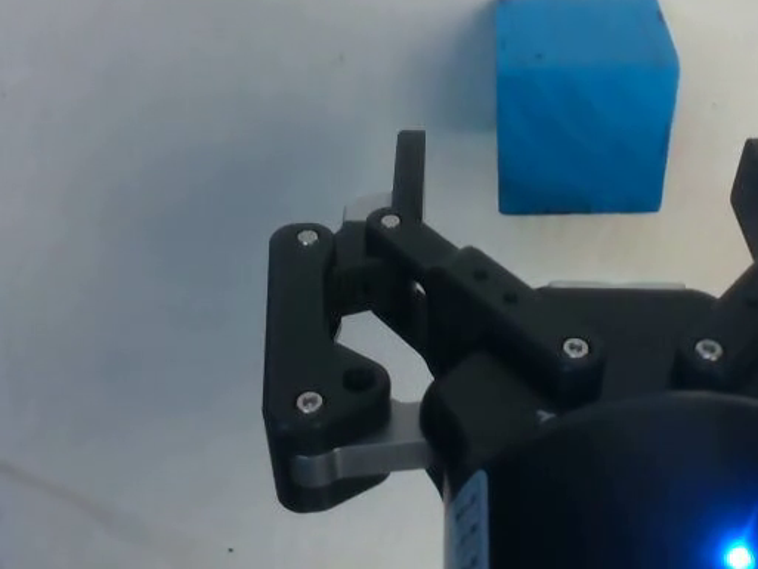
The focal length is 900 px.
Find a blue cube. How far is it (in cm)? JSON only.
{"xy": [585, 58], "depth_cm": 24.6}
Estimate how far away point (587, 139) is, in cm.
25.5
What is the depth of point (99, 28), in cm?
29.4
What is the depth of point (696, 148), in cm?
31.7
